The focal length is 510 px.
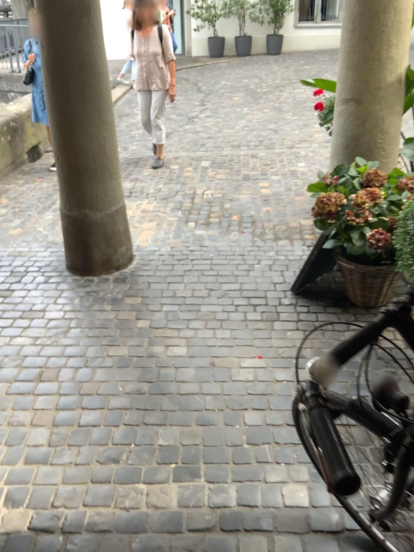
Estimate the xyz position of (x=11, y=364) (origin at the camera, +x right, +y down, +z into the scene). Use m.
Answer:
(-0.94, 0.42, 2.46)

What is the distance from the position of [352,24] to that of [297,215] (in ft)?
5.65

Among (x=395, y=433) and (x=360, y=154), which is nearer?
(x=395, y=433)

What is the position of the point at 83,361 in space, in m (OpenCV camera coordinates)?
(-0.59, 0.41, 2.46)

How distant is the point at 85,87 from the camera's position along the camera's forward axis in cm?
284

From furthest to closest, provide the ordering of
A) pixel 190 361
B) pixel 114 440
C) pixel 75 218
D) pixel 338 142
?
pixel 75 218
pixel 338 142
pixel 190 361
pixel 114 440

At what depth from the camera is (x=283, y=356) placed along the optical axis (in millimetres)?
2457

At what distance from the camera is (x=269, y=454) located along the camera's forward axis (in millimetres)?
1906

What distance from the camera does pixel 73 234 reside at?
3.25 metres

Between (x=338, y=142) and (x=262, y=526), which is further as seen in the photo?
(x=338, y=142)

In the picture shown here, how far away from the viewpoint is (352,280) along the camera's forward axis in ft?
9.11

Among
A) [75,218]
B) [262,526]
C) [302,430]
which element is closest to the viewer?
[302,430]

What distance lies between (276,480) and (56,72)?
2323mm

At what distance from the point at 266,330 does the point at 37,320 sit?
4.10 ft

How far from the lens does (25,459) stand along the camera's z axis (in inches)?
75.7

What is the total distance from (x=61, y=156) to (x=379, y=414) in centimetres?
246

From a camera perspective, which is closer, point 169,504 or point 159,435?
point 169,504

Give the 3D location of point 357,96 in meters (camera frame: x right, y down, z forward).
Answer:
(0.82, -0.98, 2.78)

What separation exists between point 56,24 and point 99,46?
9.8 inches

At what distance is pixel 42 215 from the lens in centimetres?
445

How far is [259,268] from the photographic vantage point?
3.32 m

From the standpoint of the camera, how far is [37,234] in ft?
13.3

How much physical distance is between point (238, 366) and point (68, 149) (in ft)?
5.30
